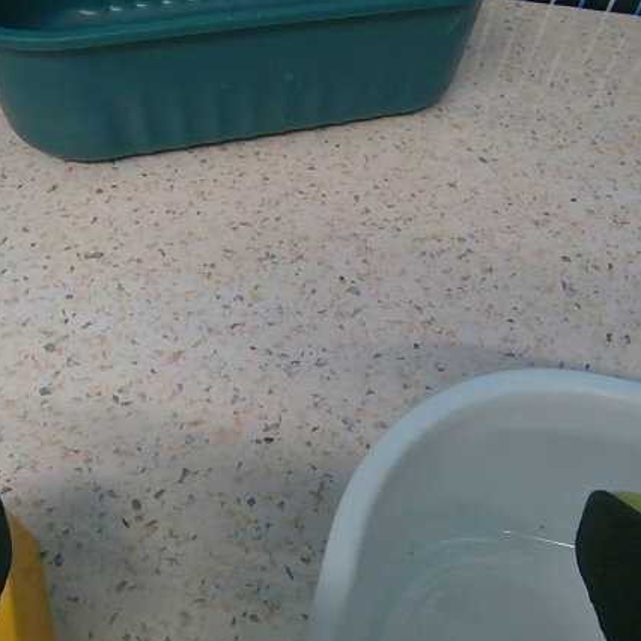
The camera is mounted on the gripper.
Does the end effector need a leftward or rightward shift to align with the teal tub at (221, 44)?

left

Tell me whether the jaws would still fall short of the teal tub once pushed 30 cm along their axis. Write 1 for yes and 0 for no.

0

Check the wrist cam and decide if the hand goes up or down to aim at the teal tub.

up

